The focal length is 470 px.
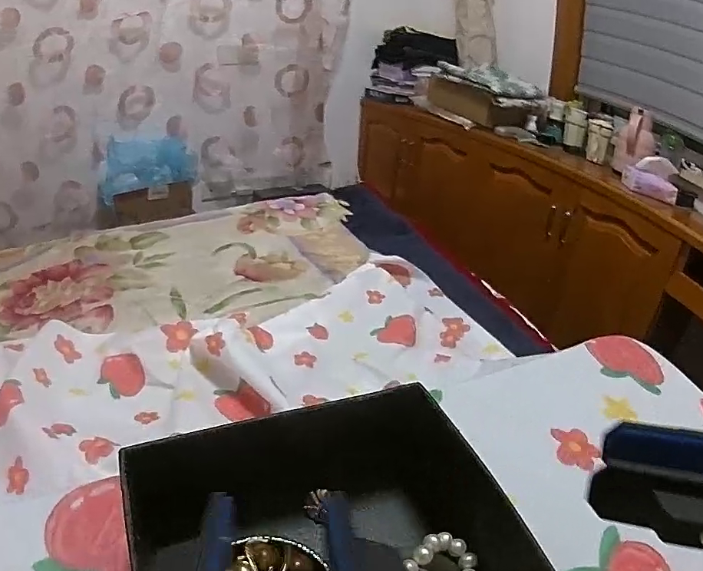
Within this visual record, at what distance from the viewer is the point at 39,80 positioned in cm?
138.2

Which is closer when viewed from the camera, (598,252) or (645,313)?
(645,313)

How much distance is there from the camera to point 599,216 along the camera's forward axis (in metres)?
1.234

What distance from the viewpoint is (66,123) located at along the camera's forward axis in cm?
152.4

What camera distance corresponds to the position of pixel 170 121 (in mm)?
1761

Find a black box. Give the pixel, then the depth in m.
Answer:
[280,450], 0.178 m

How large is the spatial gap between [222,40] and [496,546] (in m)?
1.978

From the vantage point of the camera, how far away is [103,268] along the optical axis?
961 mm

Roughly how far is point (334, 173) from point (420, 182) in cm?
49.4

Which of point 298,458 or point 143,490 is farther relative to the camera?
point 298,458

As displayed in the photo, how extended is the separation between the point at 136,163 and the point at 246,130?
0.478 meters

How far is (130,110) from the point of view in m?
1.654

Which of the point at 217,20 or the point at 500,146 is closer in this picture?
the point at 500,146

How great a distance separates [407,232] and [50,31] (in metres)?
1.487

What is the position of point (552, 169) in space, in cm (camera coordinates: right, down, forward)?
(62.4, -38.3, 135.2)

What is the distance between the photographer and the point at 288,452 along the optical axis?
18.0 centimetres

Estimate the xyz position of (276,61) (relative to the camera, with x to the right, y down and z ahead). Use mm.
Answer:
(-273, -961, 1827)

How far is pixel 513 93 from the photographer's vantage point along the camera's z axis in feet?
4.915
